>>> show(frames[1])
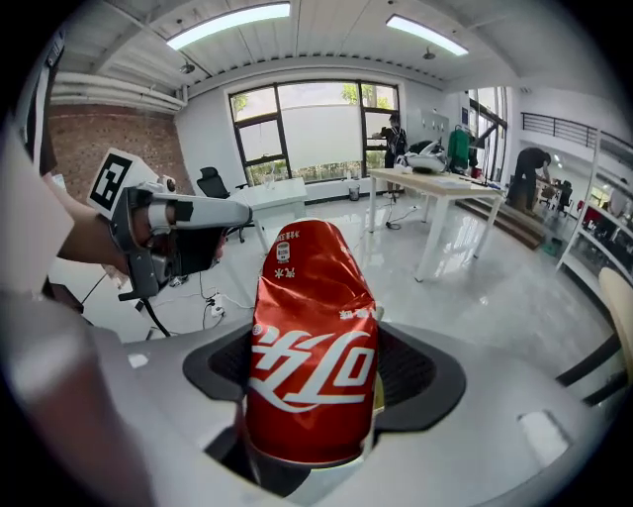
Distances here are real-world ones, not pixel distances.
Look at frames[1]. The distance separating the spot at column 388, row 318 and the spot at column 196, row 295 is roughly 5.4 feet.
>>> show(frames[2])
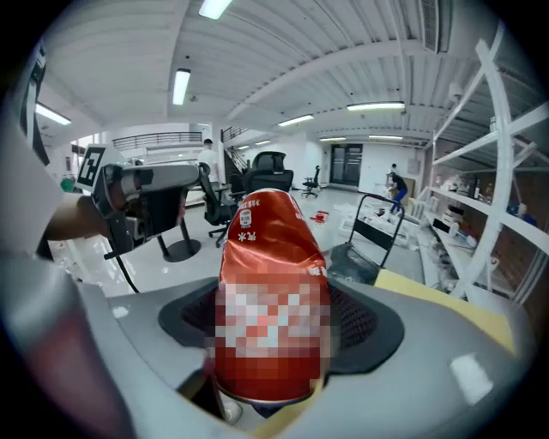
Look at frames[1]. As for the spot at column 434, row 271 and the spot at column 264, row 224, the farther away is the spot at column 264, row 224.
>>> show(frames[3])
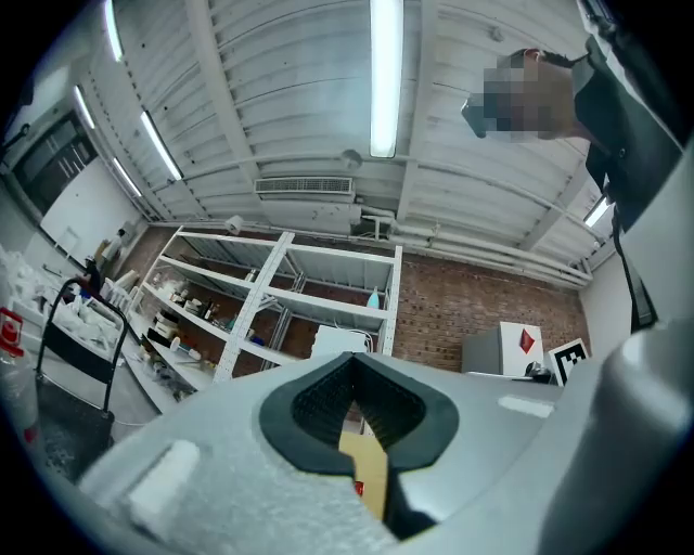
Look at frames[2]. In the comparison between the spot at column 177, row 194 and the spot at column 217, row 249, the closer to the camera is the spot at column 177, row 194.
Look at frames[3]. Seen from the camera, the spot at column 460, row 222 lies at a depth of 6.0 feet.
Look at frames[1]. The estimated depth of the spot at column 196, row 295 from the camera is 3.7 feet.
